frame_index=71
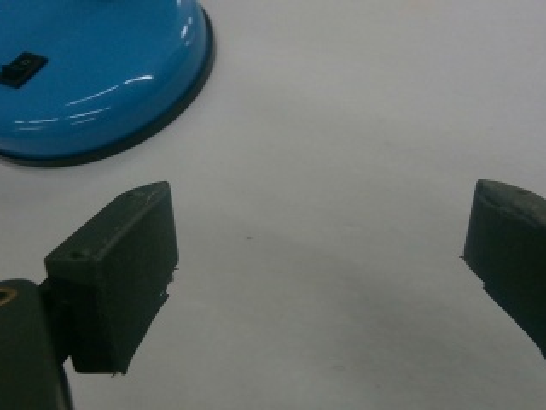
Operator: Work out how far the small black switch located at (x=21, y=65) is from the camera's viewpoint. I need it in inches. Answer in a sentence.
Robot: The camera is separated from the small black switch located at (x=21, y=65) by 7.3 inches.
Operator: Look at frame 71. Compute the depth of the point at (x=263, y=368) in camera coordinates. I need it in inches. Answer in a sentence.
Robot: The distance between the lens and the point at (x=263, y=368) is 5.0 inches.
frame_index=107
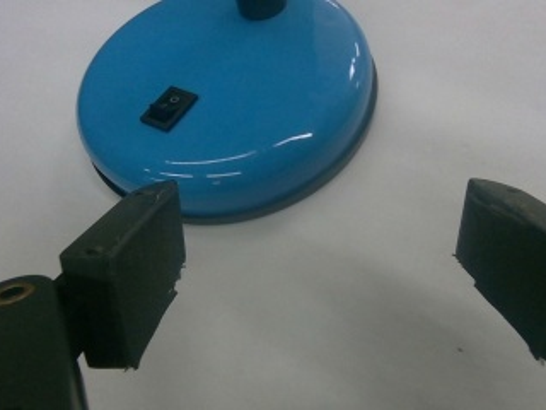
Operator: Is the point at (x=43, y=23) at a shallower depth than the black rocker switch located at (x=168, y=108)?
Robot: No
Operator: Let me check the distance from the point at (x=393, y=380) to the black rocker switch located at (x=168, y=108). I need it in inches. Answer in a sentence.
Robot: The vector from the point at (x=393, y=380) to the black rocker switch located at (x=168, y=108) has a length of 5.2 inches.
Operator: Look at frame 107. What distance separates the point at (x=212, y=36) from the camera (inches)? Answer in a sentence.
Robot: The z-distance from the camera to the point at (x=212, y=36) is 6.9 inches.
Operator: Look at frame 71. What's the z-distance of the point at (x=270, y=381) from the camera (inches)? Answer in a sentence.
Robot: The distance between the lens and the point at (x=270, y=381) is 5.0 inches.
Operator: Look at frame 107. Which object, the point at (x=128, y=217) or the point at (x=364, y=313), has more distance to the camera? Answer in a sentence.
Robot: When the point at (x=128, y=217) and the point at (x=364, y=313) are compared by camera distance, the farther is the point at (x=364, y=313).
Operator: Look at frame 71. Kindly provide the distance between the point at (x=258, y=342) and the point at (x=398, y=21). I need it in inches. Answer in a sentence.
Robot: The actual distance between the point at (x=258, y=342) and the point at (x=398, y=21) is close to 7.5 inches.
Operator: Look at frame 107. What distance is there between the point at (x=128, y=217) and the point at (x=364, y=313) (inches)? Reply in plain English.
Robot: Straight-line distance, the point at (x=128, y=217) to the point at (x=364, y=313): 3.4 inches.
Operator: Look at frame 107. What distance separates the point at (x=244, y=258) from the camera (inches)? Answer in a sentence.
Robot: Seen from the camera, the point at (x=244, y=258) lies at a depth of 5.7 inches.
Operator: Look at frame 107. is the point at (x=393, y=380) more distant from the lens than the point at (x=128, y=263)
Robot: Yes
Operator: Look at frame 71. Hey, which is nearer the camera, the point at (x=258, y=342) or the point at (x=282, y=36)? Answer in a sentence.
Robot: Of the point at (x=258, y=342) and the point at (x=282, y=36), nearest the camera position is the point at (x=258, y=342).
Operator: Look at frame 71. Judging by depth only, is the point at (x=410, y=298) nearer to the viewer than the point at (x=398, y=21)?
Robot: Yes
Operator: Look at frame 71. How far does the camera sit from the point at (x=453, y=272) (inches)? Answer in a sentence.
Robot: The estimated depth of the point at (x=453, y=272) from the camera is 5.3 inches.
